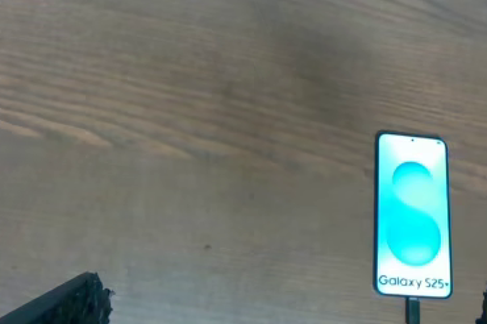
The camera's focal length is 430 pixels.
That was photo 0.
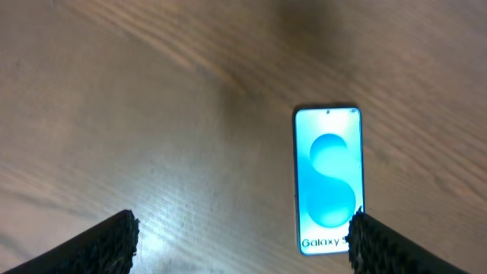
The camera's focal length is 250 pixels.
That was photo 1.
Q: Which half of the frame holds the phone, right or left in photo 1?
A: right
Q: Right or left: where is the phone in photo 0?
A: right
